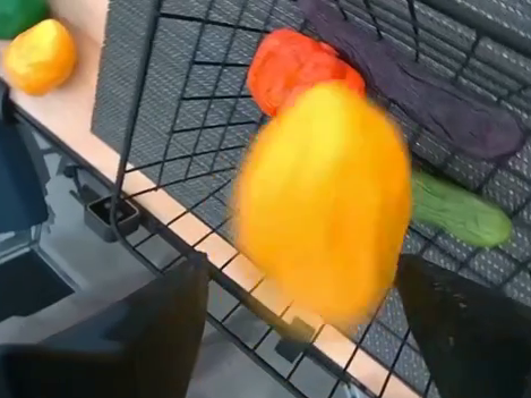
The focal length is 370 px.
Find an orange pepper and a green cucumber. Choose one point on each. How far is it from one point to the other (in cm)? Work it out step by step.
Orange pepper: pixel (294, 64), depth ≈ 21.5 cm
Green cucumber: pixel (448, 208), depth ≈ 23.6 cm
Offset in the image plane ≈ 13.1 cm
Depth offset = 23.6 - 21.5 = 2.1 cm
Total distance = sqrt(offset in the image plane^2 + depth offset^2) = sqrt(13.1^2 + 2.1^2) = 13.3 cm
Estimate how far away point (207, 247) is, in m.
0.40
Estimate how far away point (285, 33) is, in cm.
21.9
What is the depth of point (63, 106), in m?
0.45
